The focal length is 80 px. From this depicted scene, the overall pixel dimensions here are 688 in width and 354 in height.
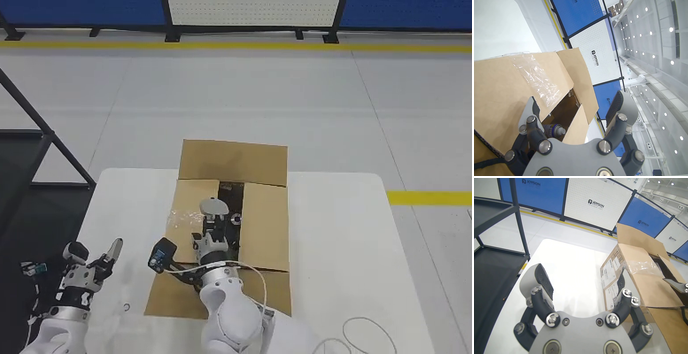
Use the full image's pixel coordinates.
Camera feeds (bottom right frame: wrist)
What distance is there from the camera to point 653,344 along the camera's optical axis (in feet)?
0.812

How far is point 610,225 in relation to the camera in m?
2.284

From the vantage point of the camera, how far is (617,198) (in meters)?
1.797

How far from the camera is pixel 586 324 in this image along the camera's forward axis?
5.6 cm

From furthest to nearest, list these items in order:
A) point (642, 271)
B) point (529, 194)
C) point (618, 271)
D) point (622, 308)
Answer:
point (529, 194), point (618, 271), point (642, 271), point (622, 308)

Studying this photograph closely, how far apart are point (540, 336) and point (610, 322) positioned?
0.159ft

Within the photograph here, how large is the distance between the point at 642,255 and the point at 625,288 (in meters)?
0.268

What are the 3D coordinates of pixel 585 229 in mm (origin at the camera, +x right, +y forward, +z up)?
(83, 2253, 1047)

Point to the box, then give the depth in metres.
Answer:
(641, 274), 0.216 metres

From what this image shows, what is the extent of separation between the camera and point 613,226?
2.314 m

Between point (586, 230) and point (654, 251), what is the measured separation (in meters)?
2.109

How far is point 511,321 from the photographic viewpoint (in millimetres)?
193

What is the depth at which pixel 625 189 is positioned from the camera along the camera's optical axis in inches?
65.12

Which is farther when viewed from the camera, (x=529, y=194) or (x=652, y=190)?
(x=652, y=190)

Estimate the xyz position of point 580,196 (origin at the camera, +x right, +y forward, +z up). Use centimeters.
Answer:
(-6.8, 176.8, 159.4)

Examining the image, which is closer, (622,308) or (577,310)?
(622,308)

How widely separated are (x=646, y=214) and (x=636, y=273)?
2.796 metres

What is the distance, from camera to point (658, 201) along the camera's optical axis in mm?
2407
